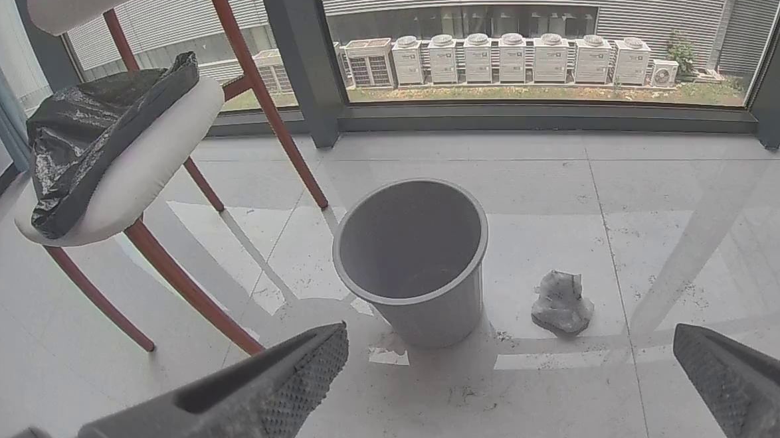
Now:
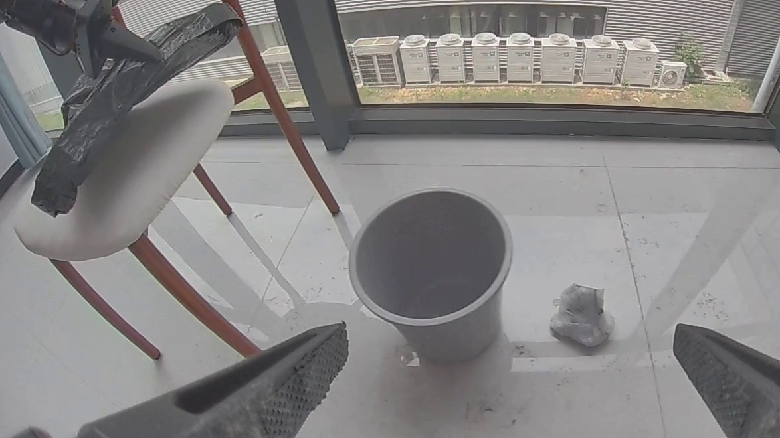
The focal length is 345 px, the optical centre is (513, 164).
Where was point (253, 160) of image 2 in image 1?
[244, 158]
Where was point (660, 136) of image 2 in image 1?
[643, 130]
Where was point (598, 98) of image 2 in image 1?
[589, 97]
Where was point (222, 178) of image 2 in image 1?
[213, 175]
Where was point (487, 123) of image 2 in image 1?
[472, 119]
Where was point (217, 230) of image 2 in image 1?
[209, 230]
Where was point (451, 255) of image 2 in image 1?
[433, 244]
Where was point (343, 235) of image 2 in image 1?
[331, 228]
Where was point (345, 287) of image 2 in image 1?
[332, 277]
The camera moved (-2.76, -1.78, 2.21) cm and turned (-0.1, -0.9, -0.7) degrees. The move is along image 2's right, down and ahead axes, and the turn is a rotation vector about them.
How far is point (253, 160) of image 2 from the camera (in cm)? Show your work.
Match in image 1: (244, 158)
Lens distortion: too large to triangulate
Depth ≈ 92.1 cm
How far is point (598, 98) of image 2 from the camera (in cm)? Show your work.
Match in image 1: (589, 97)
Lens distortion: small
With the camera's turn undone = (589, 97) rotated by (0.1, 0.9, 0.7) degrees = (596, 97)
Parallax in x = 596 - 598 = -2 px, too small to triangulate
Depth ≈ 100.2 cm
